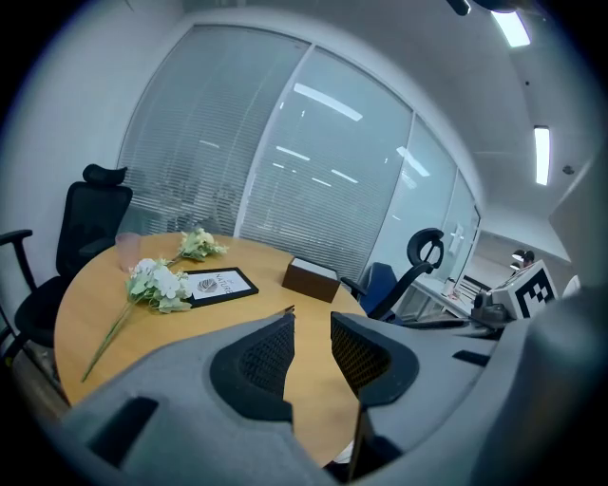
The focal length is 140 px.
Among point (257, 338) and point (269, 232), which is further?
point (269, 232)

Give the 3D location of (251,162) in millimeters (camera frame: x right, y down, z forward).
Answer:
(-348, -495, 789)

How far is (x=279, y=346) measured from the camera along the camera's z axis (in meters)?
0.084

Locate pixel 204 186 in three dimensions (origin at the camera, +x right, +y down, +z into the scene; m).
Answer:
(-0.639, -0.350, 0.749)

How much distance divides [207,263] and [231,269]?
9.8 centimetres

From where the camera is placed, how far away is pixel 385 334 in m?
0.066

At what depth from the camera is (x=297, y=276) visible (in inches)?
19.92

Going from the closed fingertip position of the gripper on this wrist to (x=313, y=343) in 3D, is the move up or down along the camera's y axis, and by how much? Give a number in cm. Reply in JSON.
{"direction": "down", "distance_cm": 19.4}

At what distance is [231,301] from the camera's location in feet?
1.147

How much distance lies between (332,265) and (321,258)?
0.412 feet

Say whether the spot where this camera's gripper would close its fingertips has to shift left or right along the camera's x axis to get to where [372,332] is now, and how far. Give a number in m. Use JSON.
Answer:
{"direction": "right", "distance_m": 0.029}

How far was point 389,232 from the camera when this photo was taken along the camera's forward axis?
120.7cm

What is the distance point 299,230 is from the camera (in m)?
0.995

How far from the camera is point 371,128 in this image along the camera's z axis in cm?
90.7

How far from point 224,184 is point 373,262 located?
1326mm

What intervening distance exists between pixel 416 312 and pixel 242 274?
2.768m

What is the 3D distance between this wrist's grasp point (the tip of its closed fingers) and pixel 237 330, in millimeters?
61

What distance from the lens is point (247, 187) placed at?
814 mm

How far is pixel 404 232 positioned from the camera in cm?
126.1

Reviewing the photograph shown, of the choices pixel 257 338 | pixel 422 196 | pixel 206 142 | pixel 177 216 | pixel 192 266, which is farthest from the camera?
pixel 422 196

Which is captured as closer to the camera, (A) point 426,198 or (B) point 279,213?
(B) point 279,213

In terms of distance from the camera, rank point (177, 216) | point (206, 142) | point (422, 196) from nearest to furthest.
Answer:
point (206, 142) < point (177, 216) < point (422, 196)

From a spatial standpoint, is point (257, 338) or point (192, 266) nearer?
point (257, 338)

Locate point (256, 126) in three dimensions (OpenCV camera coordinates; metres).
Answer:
(-0.323, -0.729, 0.728)

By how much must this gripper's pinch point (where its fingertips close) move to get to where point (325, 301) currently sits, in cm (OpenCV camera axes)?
(5.9, 16.7, 40.3)

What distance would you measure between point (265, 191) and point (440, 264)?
1009mm

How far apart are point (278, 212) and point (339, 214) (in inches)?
17.53
